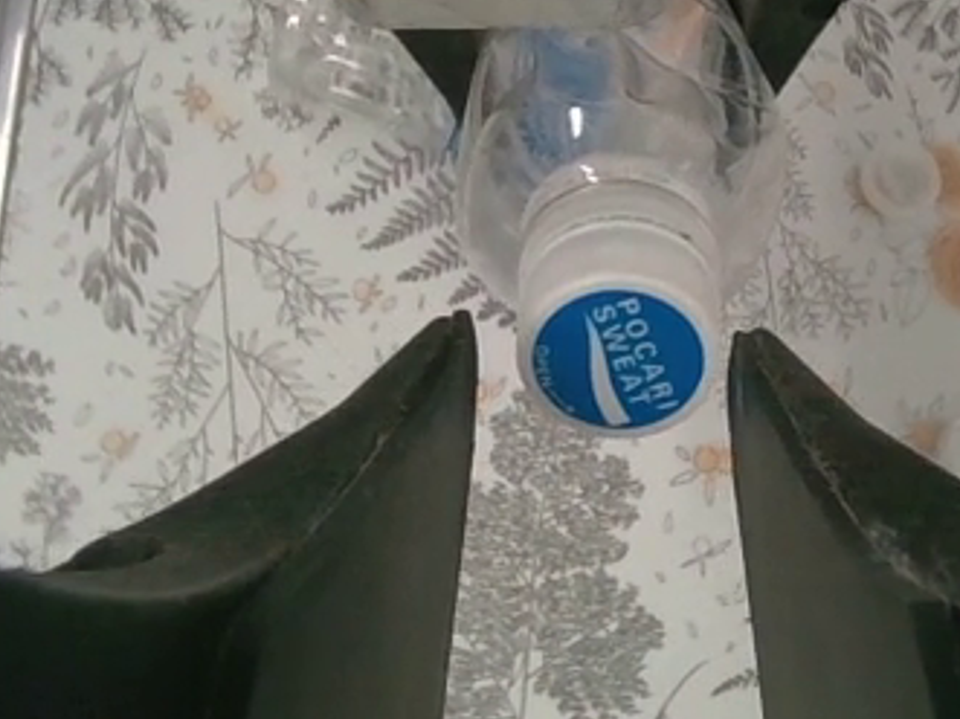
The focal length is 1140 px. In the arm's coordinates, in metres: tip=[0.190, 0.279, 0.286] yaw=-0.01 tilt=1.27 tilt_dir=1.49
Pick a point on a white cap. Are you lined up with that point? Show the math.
White cap: at (619, 262)
Spot straight below the gripper: (583, 375)
Error right in the picture ~ 0.003 m
Error up in the picture ~ 0.015 m
Picture right, in the arm's axes = (cos(yaw), sin(yaw)) = (cos(-0.01), sin(-0.01)) = (1.000, -0.010)
Picture up, in the arm's axes = (-sin(yaw), cos(yaw)) = (0.010, 1.000)
Move = error right * picture right + error up * picture up = 0.003 * (1.000, -0.010) + 0.015 * (0.010, 1.000) = (0.003, 0.015) m
Target = tip + move = (0.190, 0.279) + (0.003, 0.015) = (0.193, 0.294) m
Length of the move = sqrt(0.003**2 + 0.015**2) = 0.015 m
Lined up (within 0.02 m)? 0.015 < 0.02, so yes
